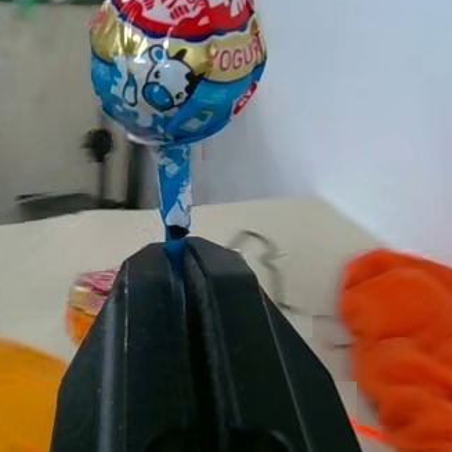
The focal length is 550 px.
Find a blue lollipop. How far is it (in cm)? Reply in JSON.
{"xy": [179, 50], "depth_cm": 9.3}
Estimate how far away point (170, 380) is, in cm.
6.2
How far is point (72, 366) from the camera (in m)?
0.07
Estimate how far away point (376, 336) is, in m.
0.47
